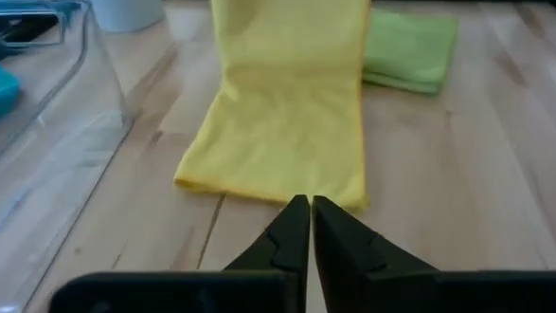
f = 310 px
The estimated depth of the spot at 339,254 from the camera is 7.0 cm.
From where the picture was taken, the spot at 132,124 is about 29.6 cm away.
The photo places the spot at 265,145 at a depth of 26.4 cm.
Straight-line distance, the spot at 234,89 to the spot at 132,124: 10.4 cm.
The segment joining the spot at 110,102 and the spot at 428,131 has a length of 31.6 cm.
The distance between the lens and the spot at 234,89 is 30.6 cm.
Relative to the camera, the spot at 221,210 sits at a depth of 22.3 cm.
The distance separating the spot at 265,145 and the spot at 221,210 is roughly 7.0 cm.
